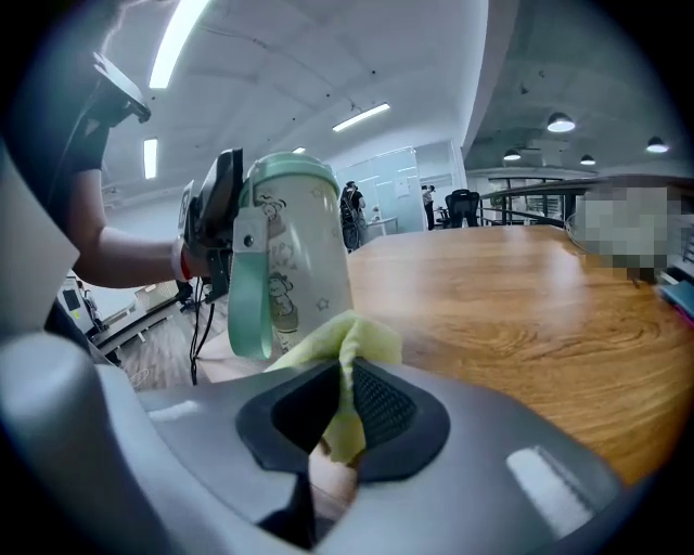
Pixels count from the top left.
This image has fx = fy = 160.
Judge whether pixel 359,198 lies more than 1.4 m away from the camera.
Yes.
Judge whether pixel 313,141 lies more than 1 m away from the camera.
Yes.
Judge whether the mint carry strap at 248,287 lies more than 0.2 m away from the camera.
No.
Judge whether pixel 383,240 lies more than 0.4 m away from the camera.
Yes.
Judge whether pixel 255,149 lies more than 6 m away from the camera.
No.
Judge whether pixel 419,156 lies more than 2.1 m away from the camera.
Yes.
